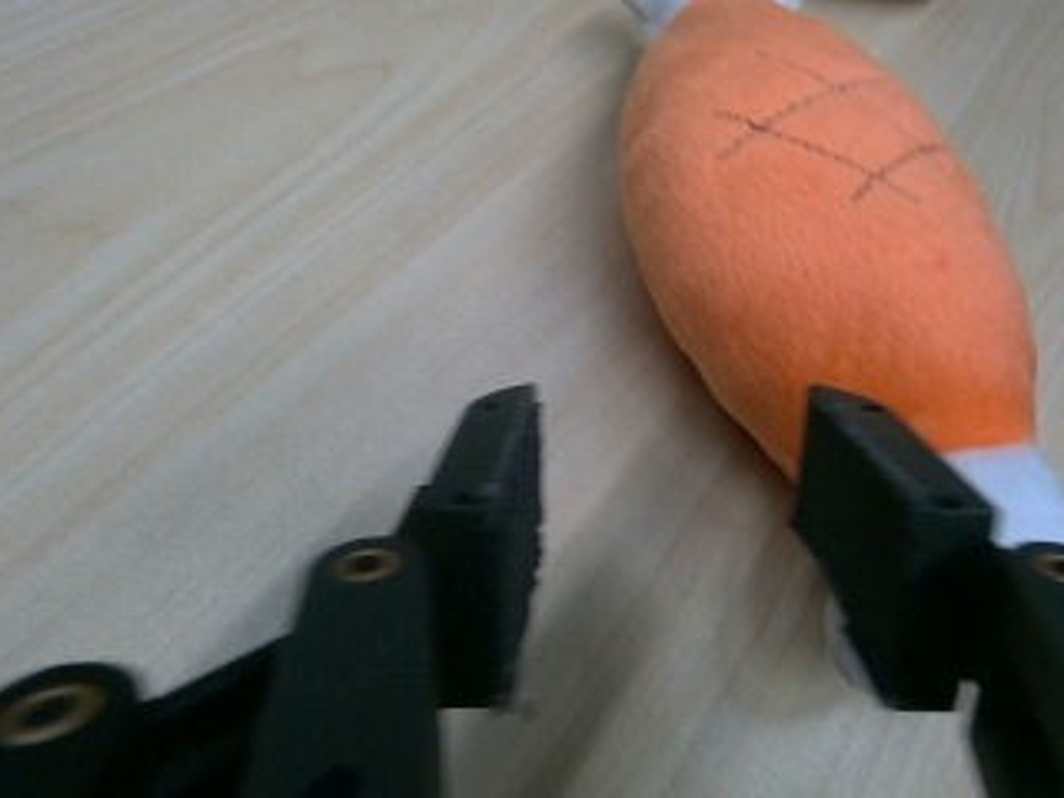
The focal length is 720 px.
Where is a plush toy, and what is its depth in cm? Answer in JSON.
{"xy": [826, 264], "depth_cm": 12.3}
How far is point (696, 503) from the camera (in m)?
0.15
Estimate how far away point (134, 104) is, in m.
0.17
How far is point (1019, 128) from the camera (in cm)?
23.4
